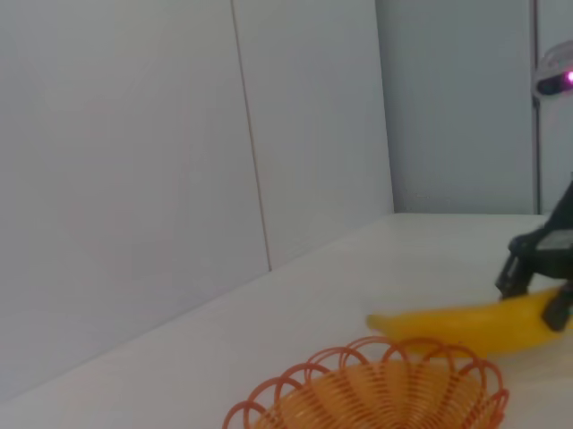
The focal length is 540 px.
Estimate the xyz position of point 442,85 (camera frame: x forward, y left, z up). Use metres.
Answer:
(0.921, -0.272, 0.221)

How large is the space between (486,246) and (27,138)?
22.22 inches

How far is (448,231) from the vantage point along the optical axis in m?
0.830

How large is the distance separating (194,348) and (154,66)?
0.974ft

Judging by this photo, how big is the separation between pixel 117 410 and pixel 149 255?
19.0 centimetres

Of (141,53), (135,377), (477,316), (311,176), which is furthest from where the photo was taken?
(311,176)

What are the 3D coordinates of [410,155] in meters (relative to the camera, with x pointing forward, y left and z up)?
(0.988, -0.235, 0.112)

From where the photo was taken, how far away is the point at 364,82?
36.54 inches

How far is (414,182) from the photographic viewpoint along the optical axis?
3.268ft

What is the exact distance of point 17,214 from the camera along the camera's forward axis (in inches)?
18.65

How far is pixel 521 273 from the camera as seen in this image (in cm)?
44.2

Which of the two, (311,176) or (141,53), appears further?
(311,176)

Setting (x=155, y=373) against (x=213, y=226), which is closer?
(x=155, y=373)

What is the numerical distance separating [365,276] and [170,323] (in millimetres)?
240

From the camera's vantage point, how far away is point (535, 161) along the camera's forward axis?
86.2cm

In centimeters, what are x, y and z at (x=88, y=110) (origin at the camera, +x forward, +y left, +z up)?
(52.4, 18.3, 10.2)

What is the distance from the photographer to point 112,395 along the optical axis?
45.7 centimetres

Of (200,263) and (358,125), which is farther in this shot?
(358,125)

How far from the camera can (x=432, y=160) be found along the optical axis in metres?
0.964

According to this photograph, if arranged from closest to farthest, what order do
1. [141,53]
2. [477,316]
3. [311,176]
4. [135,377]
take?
[477,316] → [135,377] → [141,53] → [311,176]

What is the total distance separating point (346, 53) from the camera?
88.1 centimetres

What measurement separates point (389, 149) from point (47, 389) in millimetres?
715

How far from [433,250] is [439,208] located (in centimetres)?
25.4
